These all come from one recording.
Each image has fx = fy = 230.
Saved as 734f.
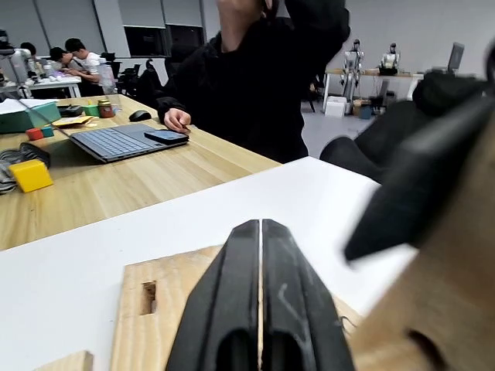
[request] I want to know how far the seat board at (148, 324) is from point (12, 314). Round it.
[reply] ~15 cm
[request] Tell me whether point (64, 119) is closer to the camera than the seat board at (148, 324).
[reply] Nope
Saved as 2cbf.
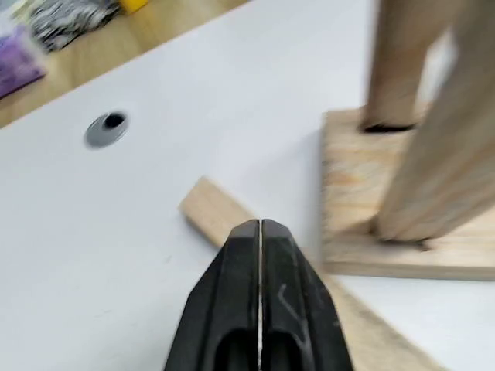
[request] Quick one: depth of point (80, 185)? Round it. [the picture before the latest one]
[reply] ~43 cm
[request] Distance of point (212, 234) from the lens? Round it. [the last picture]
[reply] ~17 cm
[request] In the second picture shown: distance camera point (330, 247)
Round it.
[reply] ~14 cm
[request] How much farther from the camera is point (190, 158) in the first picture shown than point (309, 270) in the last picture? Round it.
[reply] 47 cm
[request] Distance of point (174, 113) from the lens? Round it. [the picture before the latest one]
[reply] ~73 cm
